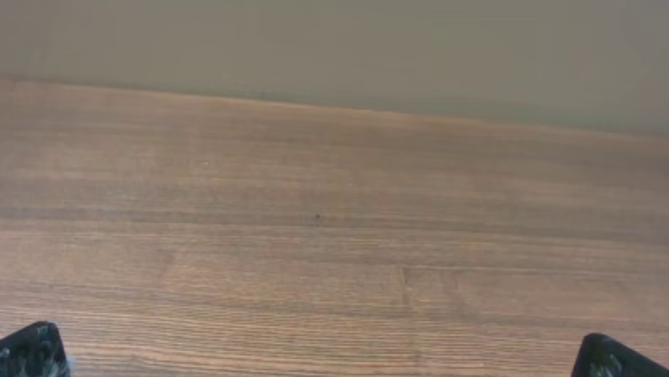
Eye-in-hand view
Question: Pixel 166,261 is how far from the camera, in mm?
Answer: 367

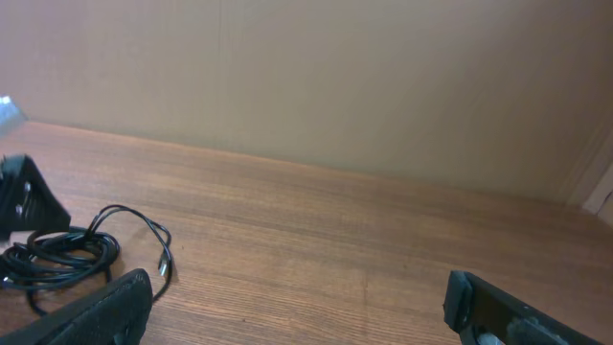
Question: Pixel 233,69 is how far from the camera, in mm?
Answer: 589

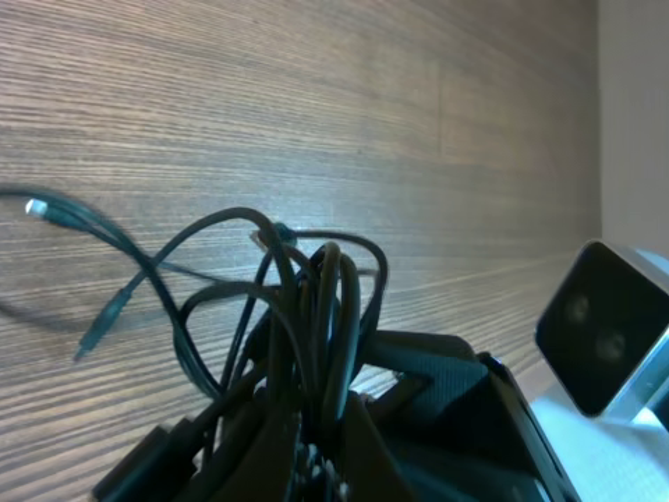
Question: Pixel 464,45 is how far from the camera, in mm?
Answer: 482

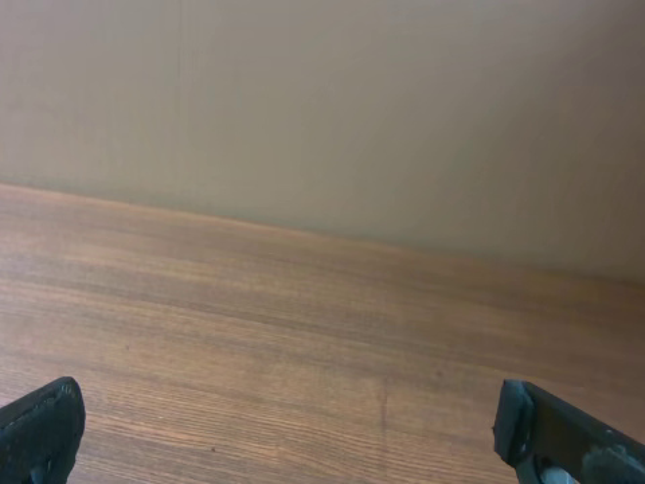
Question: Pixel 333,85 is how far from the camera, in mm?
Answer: 569

